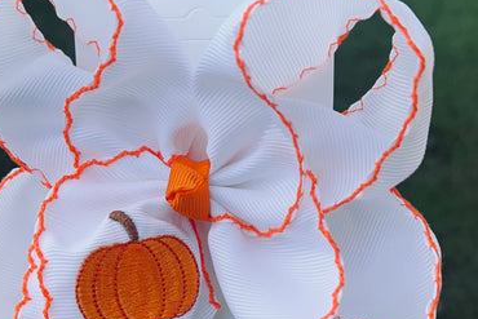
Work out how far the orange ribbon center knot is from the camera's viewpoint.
Estimated at 0.255 m.

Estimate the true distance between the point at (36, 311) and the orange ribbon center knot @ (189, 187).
Roughly 0.053 m.

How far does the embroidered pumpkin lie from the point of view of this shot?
Close to 0.258 m.

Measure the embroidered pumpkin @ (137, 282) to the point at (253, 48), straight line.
About 0.070 m.

